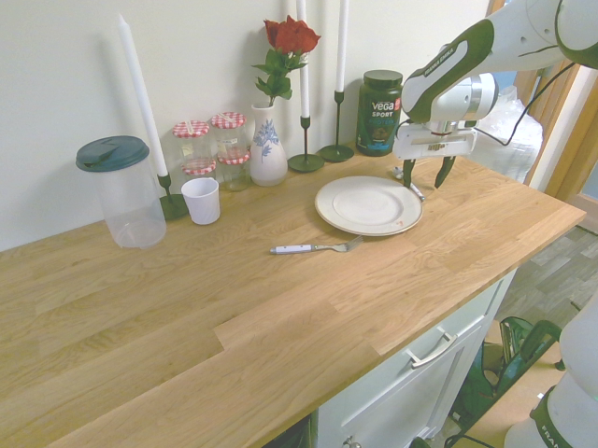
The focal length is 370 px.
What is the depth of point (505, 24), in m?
0.496
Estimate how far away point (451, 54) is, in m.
0.574
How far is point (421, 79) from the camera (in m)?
0.658
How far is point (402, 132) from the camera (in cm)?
84.0
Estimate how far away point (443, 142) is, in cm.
86.3
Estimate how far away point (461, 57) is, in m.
0.556
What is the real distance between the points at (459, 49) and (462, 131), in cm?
31.3
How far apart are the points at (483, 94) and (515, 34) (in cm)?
19.9
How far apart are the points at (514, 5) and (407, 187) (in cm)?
49.1
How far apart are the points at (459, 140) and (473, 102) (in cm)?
19.8
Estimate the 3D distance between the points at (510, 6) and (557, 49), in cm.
8.9
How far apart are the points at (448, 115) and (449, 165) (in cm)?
24.3
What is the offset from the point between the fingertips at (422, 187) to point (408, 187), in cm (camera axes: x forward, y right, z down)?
-2.0, -4.3, 0.2
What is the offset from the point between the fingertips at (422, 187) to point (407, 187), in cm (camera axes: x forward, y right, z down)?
-2.1, -4.5, 0.2
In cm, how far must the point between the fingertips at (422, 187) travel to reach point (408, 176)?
6.7
